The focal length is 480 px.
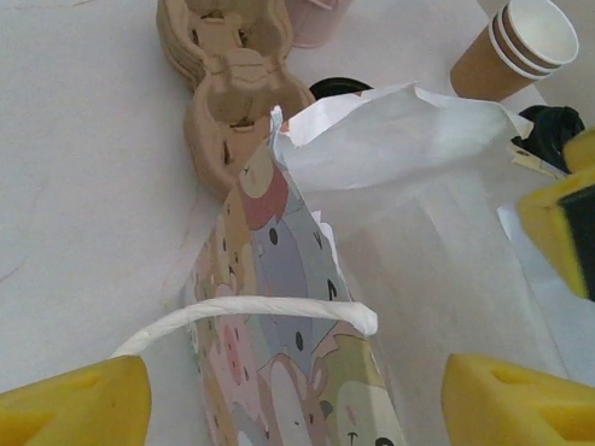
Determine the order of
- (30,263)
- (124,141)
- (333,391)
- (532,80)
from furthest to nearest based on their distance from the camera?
(532,80) > (124,141) > (30,263) > (333,391)

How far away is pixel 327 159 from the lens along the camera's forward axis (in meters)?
0.189

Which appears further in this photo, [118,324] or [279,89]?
[279,89]

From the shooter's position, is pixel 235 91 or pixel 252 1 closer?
pixel 235 91

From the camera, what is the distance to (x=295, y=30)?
0.475 m

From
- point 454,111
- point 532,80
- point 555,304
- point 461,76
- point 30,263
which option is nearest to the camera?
point 454,111

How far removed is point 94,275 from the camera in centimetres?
35.3

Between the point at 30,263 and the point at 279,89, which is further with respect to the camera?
the point at 279,89

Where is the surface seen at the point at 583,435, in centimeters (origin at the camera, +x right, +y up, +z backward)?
(4.3, -3.2, -7.4)

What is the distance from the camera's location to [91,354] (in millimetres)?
336

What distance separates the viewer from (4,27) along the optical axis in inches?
15.21

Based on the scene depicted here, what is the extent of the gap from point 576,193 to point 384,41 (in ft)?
1.492

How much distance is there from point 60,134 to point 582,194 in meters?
0.368

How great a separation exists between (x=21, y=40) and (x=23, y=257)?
0.190m

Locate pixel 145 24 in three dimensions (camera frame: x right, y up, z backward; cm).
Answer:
(-14.4, 18.8, -43.8)

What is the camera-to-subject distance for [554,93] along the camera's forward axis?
677 mm

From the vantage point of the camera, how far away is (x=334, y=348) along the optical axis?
13.7cm

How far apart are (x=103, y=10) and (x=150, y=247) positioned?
0.761ft

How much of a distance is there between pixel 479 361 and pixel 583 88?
2.286 ft

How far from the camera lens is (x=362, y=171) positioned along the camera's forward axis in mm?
207

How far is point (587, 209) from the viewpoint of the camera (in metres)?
0.140

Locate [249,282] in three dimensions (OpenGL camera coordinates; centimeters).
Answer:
(-1.9, -2.4, -19.1)
